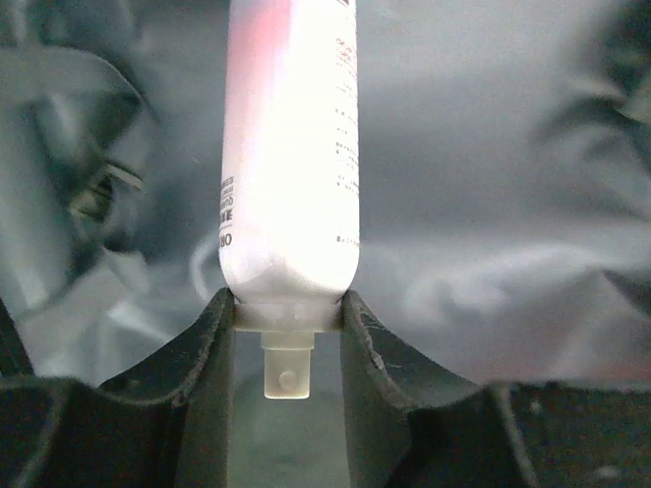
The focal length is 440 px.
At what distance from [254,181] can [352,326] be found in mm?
51

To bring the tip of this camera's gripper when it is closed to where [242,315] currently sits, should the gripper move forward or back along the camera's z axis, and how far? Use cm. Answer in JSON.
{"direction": "back", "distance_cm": 3.7}

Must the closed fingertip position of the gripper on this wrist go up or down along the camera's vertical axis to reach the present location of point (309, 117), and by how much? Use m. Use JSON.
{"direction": "up", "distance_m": 0.056}

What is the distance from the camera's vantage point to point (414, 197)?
0.747ft

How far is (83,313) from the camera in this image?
21.0cm

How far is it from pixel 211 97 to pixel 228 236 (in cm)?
12.3

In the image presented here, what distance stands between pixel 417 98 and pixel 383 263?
8.5 centimetres

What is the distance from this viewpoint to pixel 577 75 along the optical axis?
21.3 cm

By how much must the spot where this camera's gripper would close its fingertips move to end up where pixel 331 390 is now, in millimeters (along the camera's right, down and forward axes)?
(14, 76, 132)

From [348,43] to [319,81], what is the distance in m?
0.021

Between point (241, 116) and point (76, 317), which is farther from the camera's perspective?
point (76, 317)

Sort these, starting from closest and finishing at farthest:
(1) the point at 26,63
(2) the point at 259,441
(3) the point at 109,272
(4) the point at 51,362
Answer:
(1) the point at 26,63 → (4) the point at 51,362 → (3) the point at 109,272 → (2) the point at 259,441

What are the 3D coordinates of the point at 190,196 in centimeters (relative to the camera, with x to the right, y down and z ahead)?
(-7.5, -2.6, 23.8)

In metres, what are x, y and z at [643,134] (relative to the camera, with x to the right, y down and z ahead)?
(0.152, -0.052, 0.216)

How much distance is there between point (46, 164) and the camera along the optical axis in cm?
20.3

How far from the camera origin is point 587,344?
24.1 cm

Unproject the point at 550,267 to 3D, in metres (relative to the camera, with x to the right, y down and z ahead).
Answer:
(0.113, 0.012, 0.226)

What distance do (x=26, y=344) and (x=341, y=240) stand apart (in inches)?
6.12

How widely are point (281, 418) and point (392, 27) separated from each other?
23.7 cm

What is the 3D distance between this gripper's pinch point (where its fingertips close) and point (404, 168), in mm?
111

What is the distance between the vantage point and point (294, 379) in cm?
12.6

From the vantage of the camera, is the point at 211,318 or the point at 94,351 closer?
the point at 211,318

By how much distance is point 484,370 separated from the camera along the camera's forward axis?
0.845 feet

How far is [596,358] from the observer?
24.3 cm

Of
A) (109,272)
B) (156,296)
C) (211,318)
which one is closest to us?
(211,318)

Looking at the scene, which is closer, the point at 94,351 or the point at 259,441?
the point at 94,351

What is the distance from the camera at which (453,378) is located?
0.074 m
